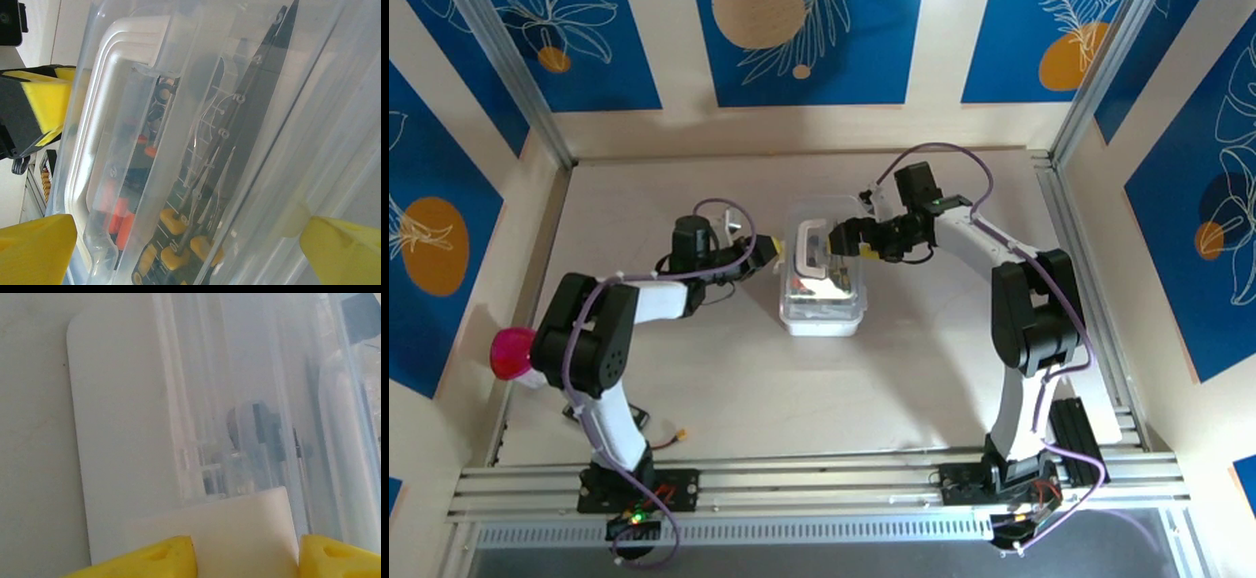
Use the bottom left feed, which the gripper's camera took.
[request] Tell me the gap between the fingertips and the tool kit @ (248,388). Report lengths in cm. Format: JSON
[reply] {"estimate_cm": 5.6}
